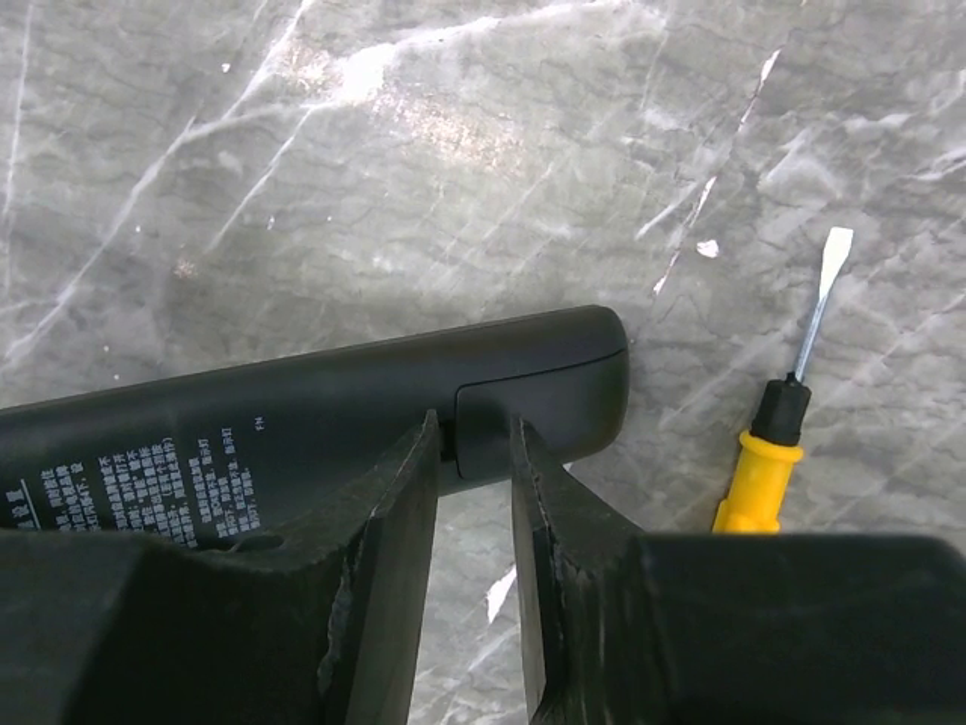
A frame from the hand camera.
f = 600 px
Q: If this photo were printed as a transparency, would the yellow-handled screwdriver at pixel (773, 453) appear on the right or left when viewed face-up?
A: right
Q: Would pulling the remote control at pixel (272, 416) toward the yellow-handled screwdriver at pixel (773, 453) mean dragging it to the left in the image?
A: no
